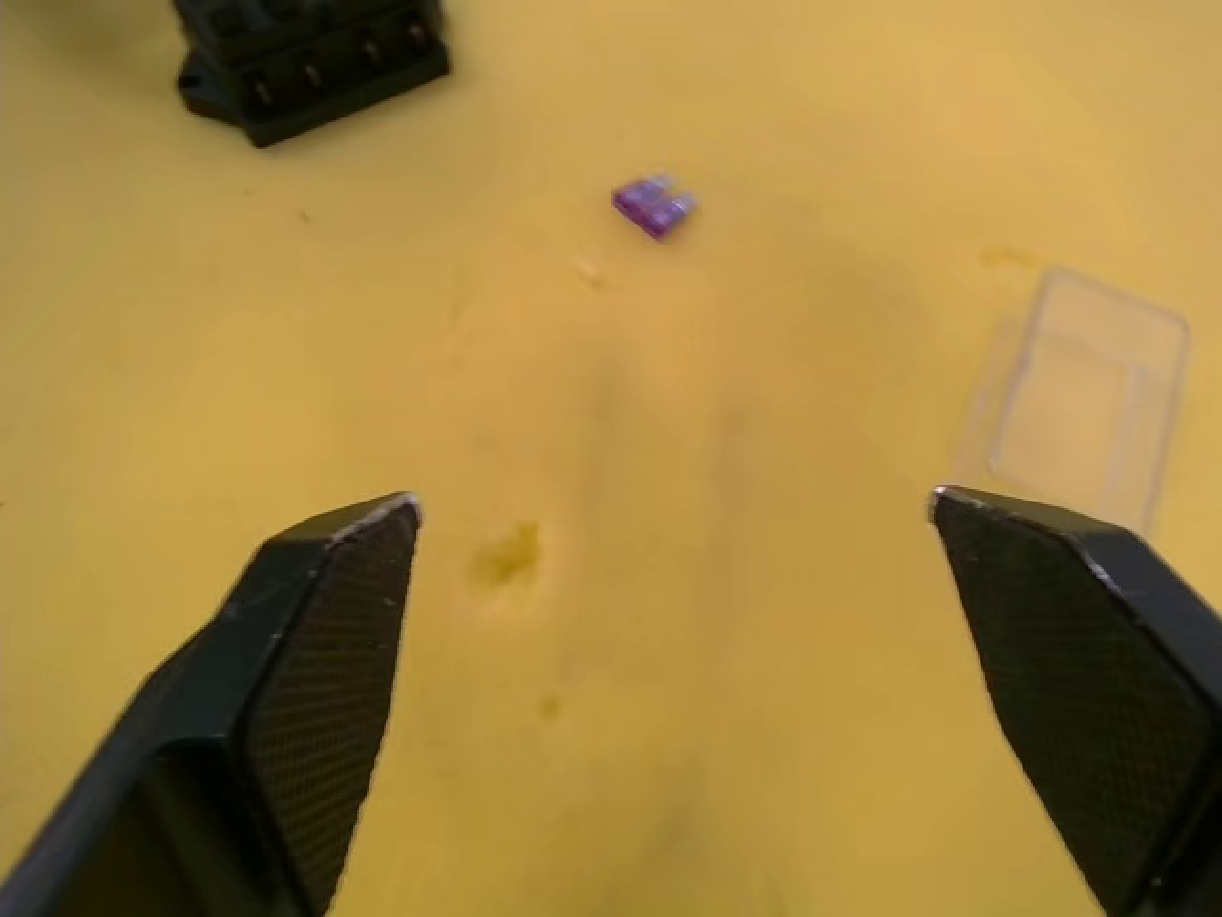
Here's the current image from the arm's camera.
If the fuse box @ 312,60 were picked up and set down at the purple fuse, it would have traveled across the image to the right.
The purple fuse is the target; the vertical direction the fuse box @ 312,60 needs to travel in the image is down.
